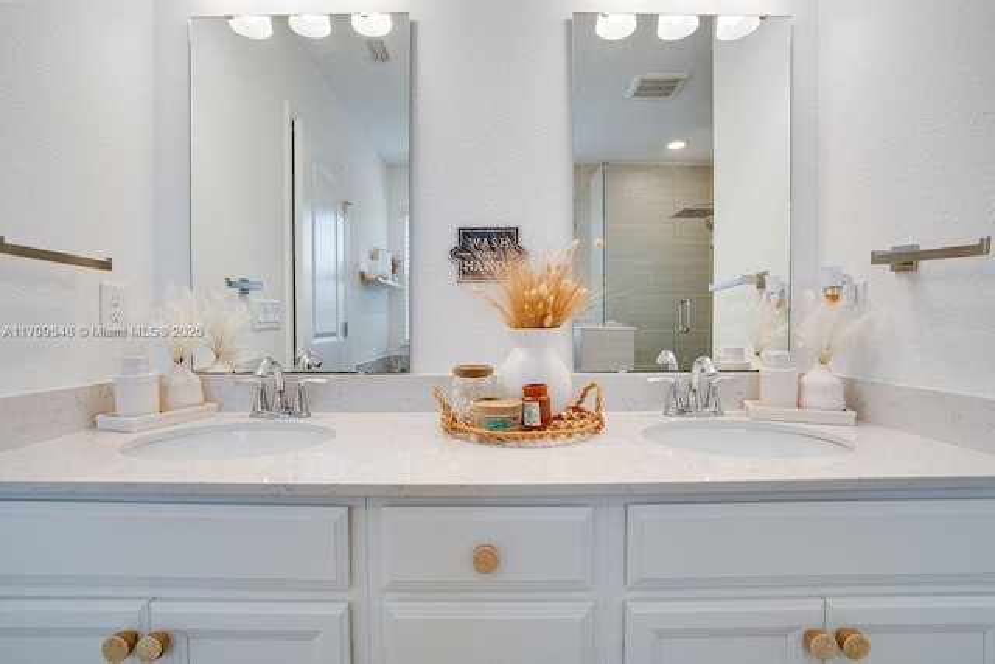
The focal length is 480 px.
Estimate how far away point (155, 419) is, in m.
1.100
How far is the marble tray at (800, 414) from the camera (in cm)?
115.0
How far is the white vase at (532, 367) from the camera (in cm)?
110.1
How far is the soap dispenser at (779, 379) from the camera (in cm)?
120.1
